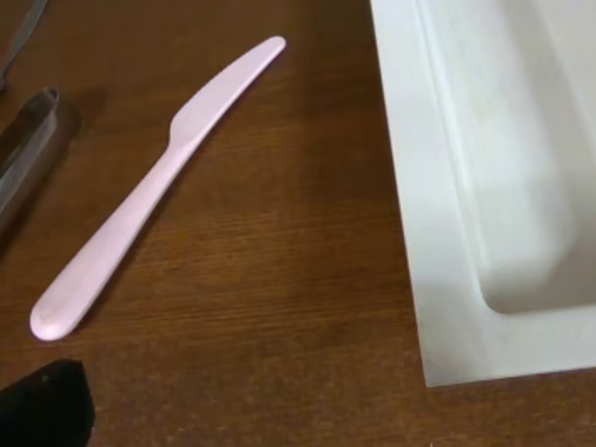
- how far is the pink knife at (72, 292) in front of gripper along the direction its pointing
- 4.2 inches.
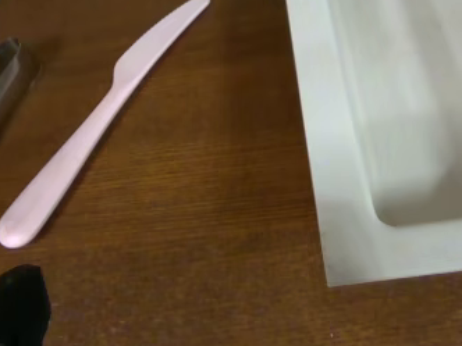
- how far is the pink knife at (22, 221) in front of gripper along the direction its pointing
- 4.0 inches.
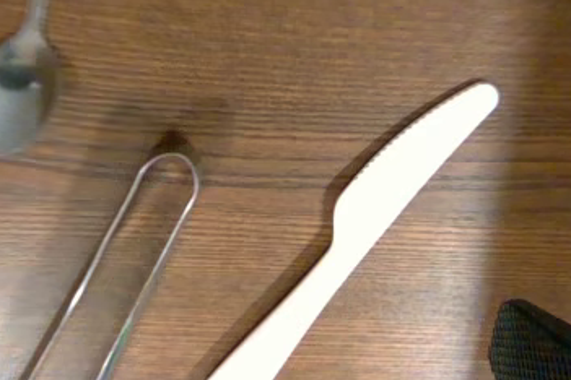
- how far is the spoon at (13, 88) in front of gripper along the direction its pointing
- 4.1 inches.
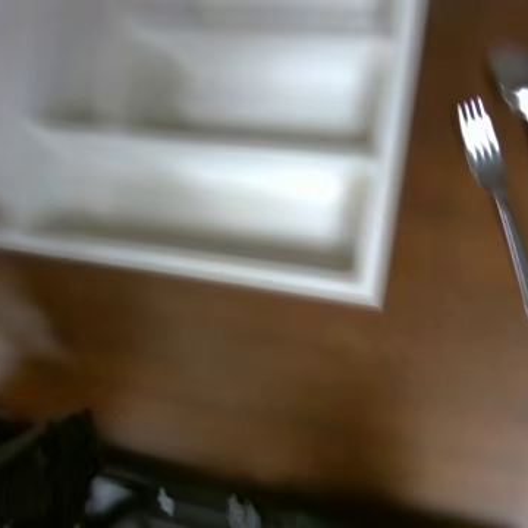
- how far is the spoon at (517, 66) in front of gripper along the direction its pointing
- 14.5 inches.
